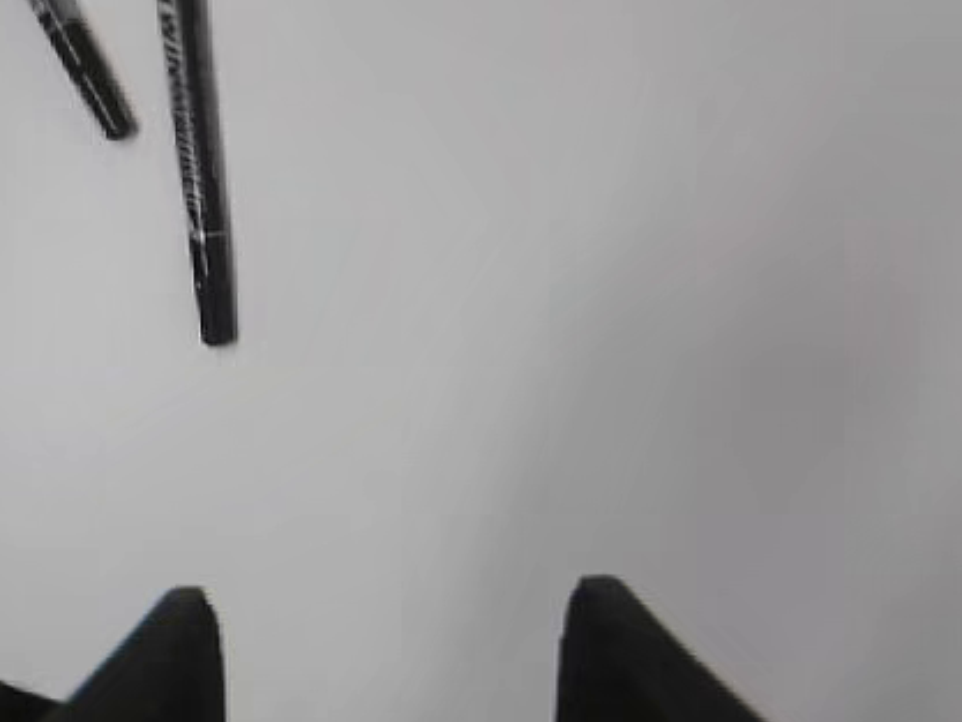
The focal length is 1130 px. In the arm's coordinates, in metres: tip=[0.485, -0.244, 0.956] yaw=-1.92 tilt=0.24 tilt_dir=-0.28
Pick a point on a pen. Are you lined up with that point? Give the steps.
Pen: at (56, 10)
Where the gripper would land: (393, 410)
Gap right in the picture: about -0.079 m
Gap up in the picture: about 0.096 m
Picture right, in the arm's axes = (cos(yaw), sin(yaw)) = (cos(-1.92), sin(-1.92)) = (-0.342, -0.940)
Picture up, in the arm's axes = (-sin(yaw), cos(yaw)) = (0.940, -0.342)
Move = gap right * picture right + gap up * picture up = -0.079 * (-0.342, -0.940) + 0.096 * (0.940, -0.342) = (0.117, 0.041) m
Goal = tip + move = (0.485, -0.244) + (0.117, 0.041) = (0.602, -0.203) m
Length of the move = sqrt(0.117^2 + 0.041^2) = 0.124 m
Lined up (within 0.02 m)? 0.124 >= 0.02, so no
